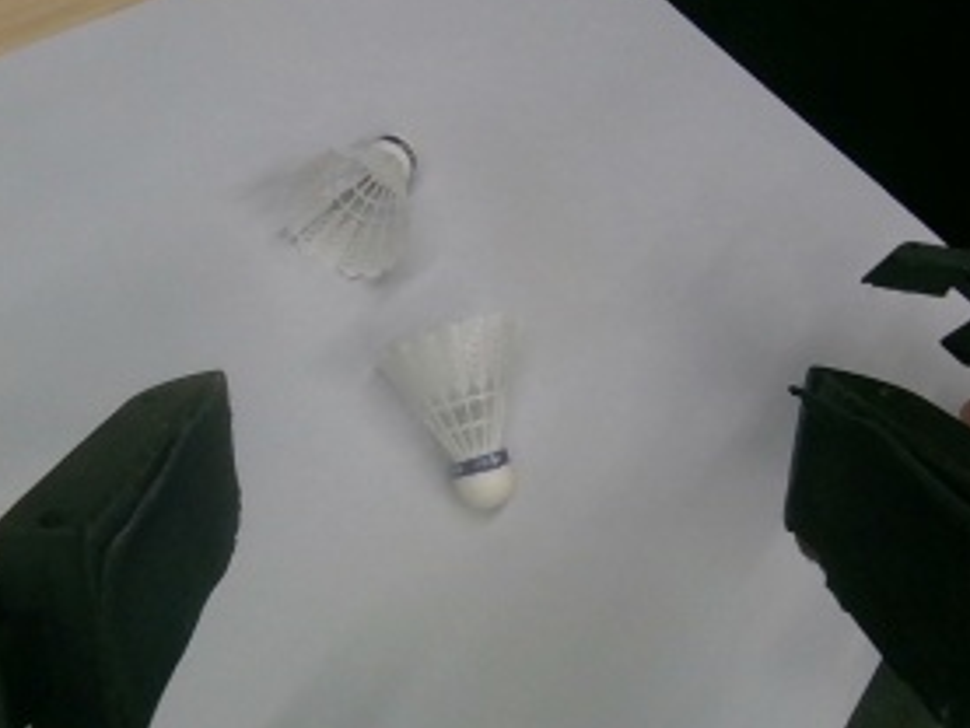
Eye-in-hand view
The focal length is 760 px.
[request] What's the actual width across the white shuttlecock near [348, 232]? Tell me briefly.
[reply] It measures about 2.0 in.
[request] Say the depth of the white shuttlecock near [348, 232]. Tell me briefly.
[reply] I'd estimate 14.7 in.
